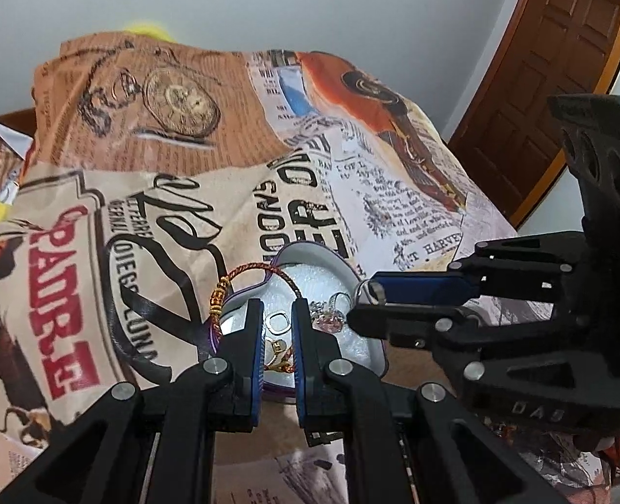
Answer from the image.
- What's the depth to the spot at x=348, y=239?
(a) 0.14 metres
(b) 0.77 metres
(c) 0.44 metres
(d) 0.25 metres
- (d)
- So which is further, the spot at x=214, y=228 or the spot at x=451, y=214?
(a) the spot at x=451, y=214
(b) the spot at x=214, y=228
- (a)
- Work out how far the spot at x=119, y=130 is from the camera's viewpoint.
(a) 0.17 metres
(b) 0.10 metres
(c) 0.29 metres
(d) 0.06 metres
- (c)
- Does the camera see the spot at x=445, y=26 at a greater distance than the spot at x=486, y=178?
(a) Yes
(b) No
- (b)
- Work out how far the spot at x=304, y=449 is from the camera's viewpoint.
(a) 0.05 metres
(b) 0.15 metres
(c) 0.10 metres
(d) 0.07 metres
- (b)
